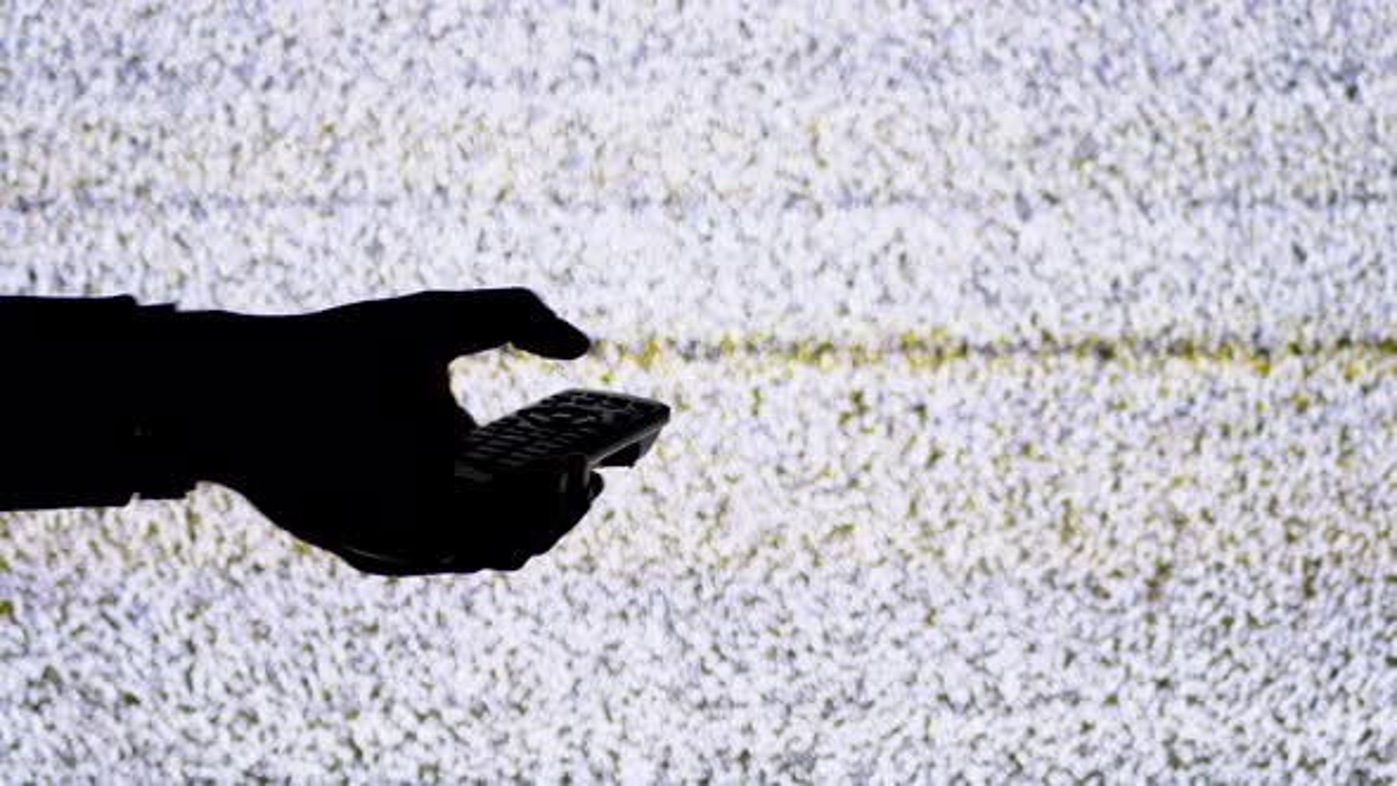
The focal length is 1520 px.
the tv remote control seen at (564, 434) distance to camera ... 23in
